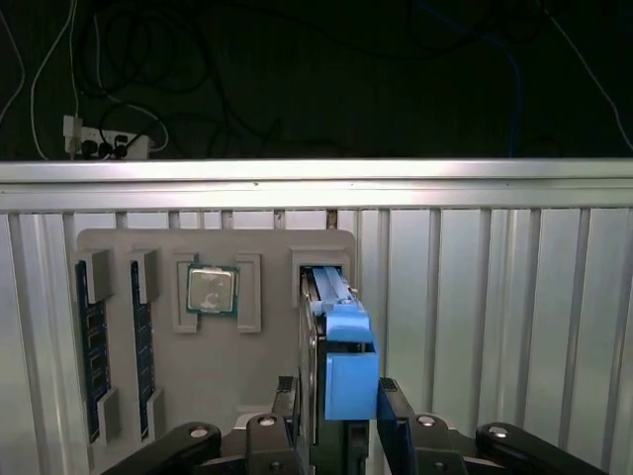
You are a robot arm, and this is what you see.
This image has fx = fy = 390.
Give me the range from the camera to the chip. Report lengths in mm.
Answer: 285 mm.
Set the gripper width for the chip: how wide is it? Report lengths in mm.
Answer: 36 mm.
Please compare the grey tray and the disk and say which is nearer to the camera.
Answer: The disk.
